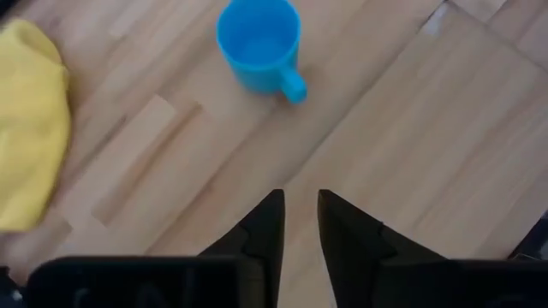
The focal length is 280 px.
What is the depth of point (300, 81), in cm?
28.6
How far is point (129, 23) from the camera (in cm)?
38.9
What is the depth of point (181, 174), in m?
0.363
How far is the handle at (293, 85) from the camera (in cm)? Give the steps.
True span: about 3.8 cm
Edges: (282, 69), (302, 99)
Apparent span = sqrt((302 - 282)^2 + (99 - 69)^2) = 36 px
Distance from the camera = focal length * true span / apparent span = 280 * 3.8 / 36 = 29.6 cm
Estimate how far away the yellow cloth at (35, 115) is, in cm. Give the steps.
True span: about 26.3 cm
Edges: (35, 26), (35, 225)
Apparent span = 225 - 26 = 199 px
Distance from the camera = focal length * true span / apparent span = 280 * 26.3 / 199 = 37.0 cm
